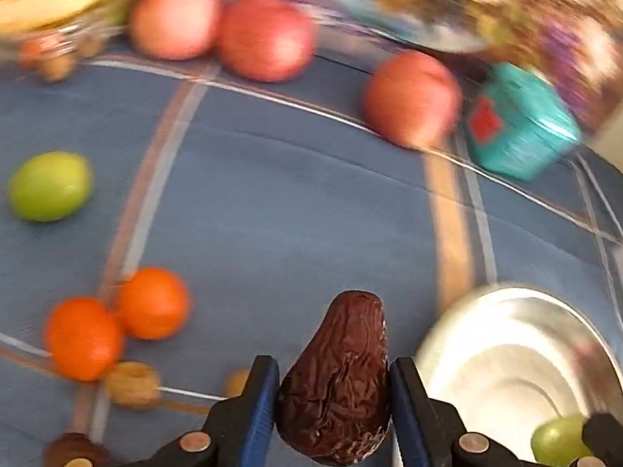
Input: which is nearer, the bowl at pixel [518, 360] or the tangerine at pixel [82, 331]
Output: tangerine
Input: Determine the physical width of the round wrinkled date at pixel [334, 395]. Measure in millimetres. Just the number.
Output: 30
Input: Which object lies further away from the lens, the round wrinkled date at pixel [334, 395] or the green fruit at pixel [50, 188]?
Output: green fruit
